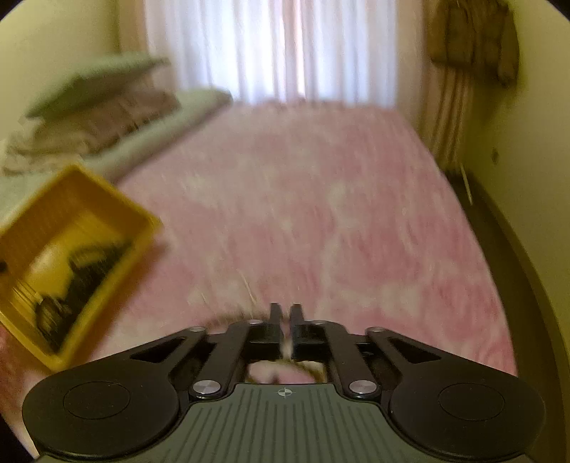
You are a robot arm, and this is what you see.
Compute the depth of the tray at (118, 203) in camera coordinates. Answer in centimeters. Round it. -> 35
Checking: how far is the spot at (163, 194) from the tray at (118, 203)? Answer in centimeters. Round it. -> 18
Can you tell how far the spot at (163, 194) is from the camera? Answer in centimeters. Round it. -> 53
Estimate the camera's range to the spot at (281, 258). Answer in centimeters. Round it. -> 35
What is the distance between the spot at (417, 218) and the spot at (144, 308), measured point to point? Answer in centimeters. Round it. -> 42
